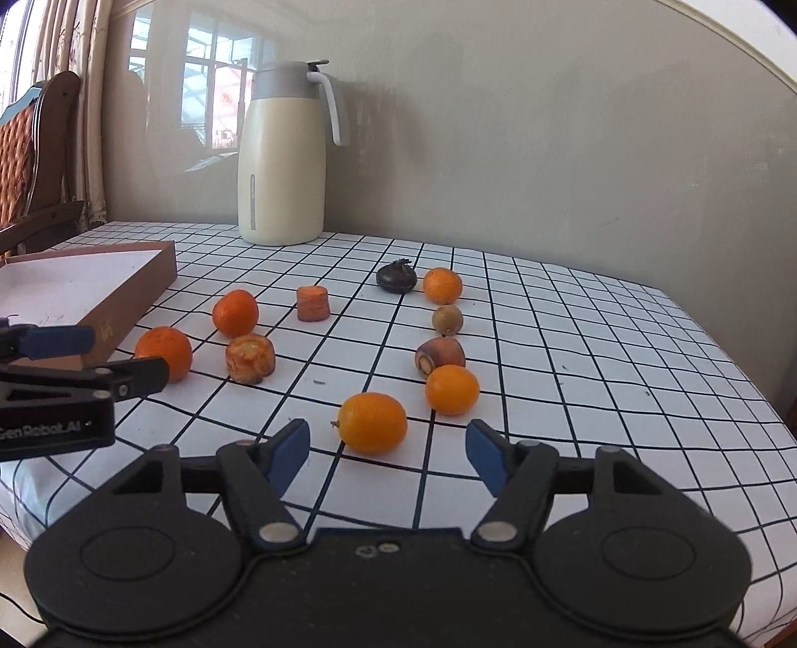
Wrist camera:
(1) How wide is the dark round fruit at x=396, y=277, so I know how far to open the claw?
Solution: 4.1 cm
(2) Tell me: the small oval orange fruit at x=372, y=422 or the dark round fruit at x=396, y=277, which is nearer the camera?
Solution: the small oval orange fruit
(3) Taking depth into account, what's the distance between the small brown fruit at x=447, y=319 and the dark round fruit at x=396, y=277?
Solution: 9.7 cm
